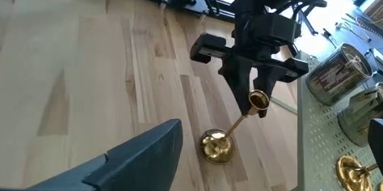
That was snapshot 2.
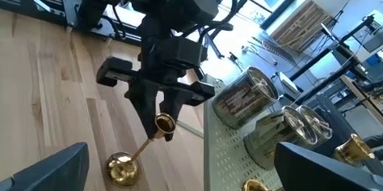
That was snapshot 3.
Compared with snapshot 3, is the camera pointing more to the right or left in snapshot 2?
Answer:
left
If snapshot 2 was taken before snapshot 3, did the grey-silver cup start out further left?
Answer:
no
